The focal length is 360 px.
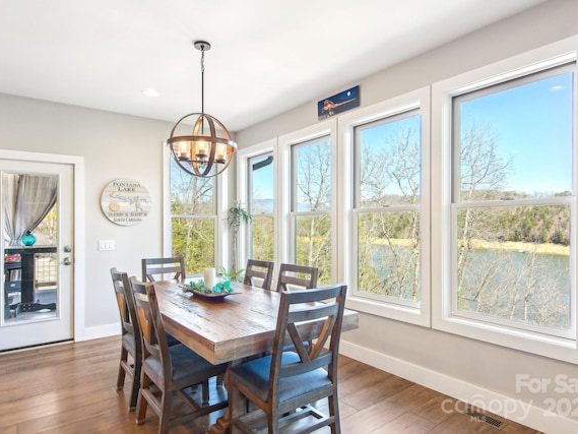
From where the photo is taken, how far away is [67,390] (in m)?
2.94

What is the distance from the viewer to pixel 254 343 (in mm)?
1797

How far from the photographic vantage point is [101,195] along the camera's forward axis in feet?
14.6

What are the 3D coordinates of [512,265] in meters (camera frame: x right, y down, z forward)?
(1.62, 0.35, 2.55)

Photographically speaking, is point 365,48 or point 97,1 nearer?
point 97,1

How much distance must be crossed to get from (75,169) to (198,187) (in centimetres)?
156

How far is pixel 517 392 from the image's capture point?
2.39 meters

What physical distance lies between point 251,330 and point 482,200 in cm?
200

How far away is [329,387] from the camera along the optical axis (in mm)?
2004

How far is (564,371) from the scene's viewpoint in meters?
2.20

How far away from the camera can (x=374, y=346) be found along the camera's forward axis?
3.38m

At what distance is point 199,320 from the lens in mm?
2092

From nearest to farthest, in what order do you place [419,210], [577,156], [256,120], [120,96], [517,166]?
[577,156] < [517,166] < [419,210] < [120,96] < [256,120]

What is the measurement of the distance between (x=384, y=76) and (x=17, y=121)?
3.96m

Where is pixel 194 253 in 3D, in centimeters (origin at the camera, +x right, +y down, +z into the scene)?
(-137, 53, 520)

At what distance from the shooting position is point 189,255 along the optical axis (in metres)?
5.16

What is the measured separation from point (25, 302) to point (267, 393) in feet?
11.8

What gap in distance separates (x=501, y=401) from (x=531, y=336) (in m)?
0.53

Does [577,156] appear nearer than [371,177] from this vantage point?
Yes

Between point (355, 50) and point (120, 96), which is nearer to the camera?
point (355, 50)

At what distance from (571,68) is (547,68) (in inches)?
5.3

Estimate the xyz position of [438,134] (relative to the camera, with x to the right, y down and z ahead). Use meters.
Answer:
(1.21, -0.66, 2.86)

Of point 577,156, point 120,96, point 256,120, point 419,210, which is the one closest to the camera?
point 577,156
